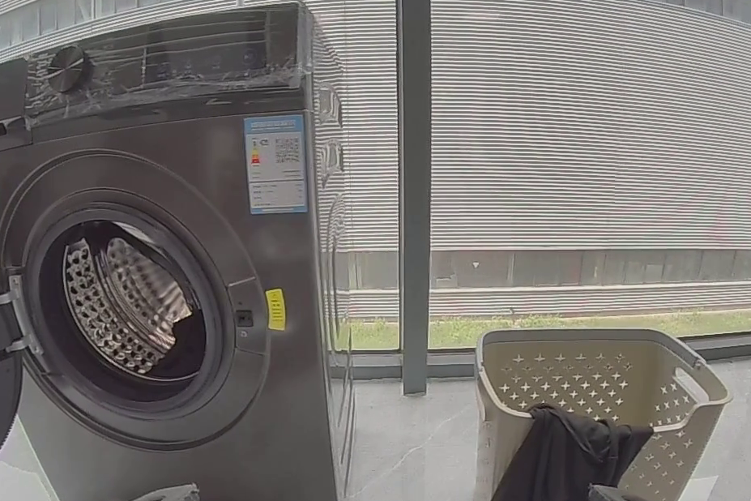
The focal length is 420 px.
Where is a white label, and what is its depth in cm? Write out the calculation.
Location: (276, 139)
Opposite edges: (273, 117), (277, 212)
Apparent size = √((277 − 273)² + (212 − 117)²) = 95 px
Actual size ≈ 10.9 cm
Depth = focal length × actual size ÷ apparent size = 420 × 10.9 ÷ 95 = 48.2 cm
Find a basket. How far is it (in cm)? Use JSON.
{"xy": [637, 377], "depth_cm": 73.4}
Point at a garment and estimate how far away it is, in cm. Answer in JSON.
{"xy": [568, 455], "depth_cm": 48.4}
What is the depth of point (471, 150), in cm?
108.3
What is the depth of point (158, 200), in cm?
48.2
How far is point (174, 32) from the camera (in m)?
0.41
